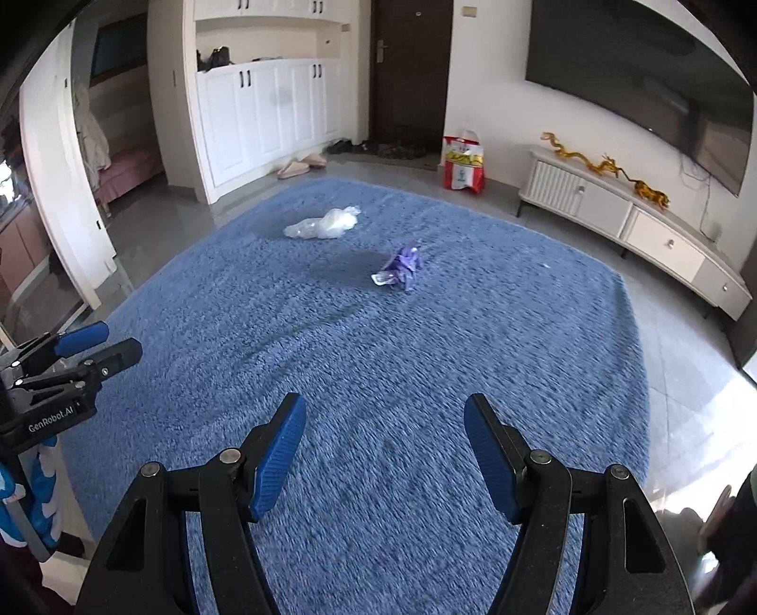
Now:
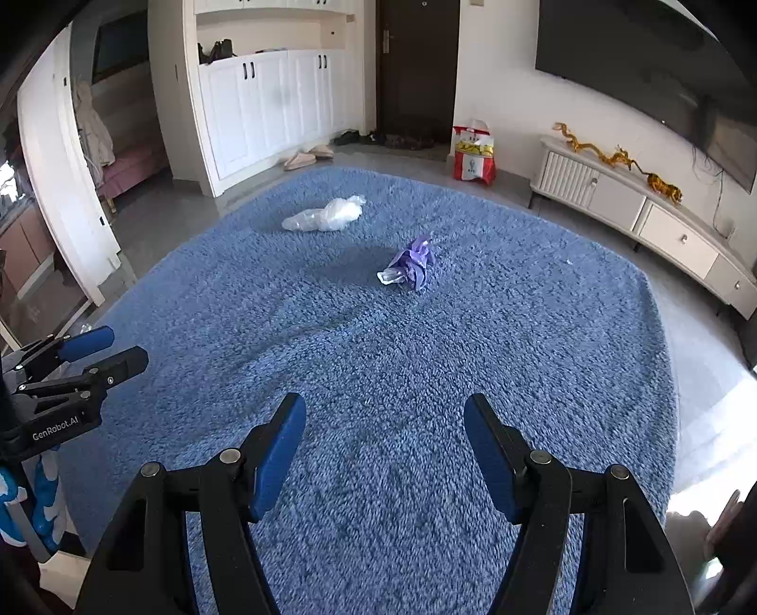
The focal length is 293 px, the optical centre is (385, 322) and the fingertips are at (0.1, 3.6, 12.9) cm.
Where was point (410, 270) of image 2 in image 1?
[400, 273]
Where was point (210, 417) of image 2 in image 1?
[222, 401]
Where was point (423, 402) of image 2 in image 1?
[412, 385]
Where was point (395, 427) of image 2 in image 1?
[388, 405]
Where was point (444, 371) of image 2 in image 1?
[430, 359]
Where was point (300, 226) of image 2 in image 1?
[301, 234]
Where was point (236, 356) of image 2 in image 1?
[245, 348]
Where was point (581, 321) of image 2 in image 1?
[555, 318]
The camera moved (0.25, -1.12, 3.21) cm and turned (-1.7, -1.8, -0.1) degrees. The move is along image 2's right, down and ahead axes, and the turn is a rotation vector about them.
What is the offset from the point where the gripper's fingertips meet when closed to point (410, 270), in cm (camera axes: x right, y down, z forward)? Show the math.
Match in image 1: (400, 273)
Lens distortion: small
Corrected for the turn = (400, 273) rotated by (1.7, 1.8, 0.1) degrees = (409, 264)
Parallax in y = 264 - 270 = -6 px, too small to triangulate
Depth by eye: about 23.8 cm
Right of the camera = (x - centre x) * depth / focal length = (410 - 385) * 23.8 / 293 = 2.0 cm
Down from the camera = (y - centre y) * depth / focal length = (270 - 322) * 23.8 / 293 = -4.2 cm
From the fingertips = (right, down, depth) - fingertips = (2.0, -4.2, 23.8) - (0.1, 3.6, 12.9) = (1.9, -7.8, 10.9) cm
Is that point where the fingertips would close? no
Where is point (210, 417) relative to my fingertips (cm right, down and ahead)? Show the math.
Match in image 1: (222, 401)
Lens distortion: too large to triangulate
Depth by eye: about 17.1 cm
Right of the camera: about -12.3 cm
Down from the camera: about 6.7 cm
From the fingertips = (right, down, depth) - fingertips = (-12.3, 6.7, 17.1) - (0.1, 3.6, 12.9) = (-12.4, 3.1, 4.2) cm
Is that point where the fingertips would close? no
